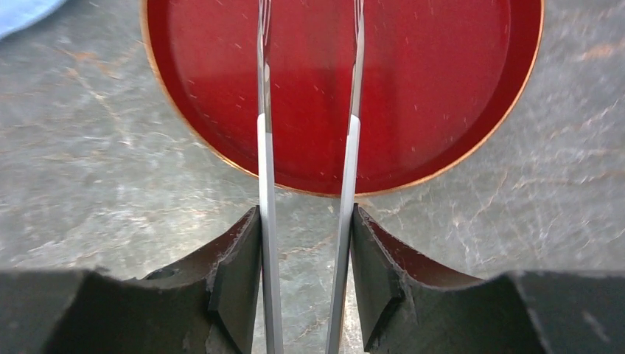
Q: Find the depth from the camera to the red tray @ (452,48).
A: 26.0 centimetres.
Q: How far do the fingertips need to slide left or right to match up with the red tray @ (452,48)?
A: Right: 11.8 centimetres.
